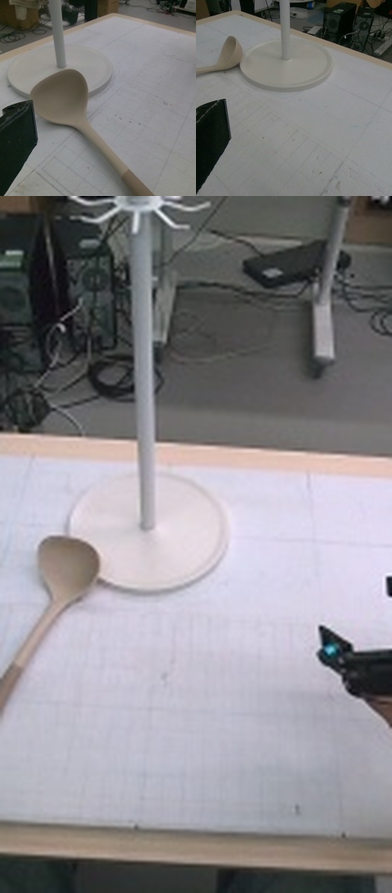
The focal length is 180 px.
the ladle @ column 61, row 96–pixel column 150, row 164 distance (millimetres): 159
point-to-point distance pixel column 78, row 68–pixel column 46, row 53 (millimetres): 98
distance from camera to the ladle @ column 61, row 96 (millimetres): 274
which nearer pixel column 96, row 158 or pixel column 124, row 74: pixel column 96, row 158
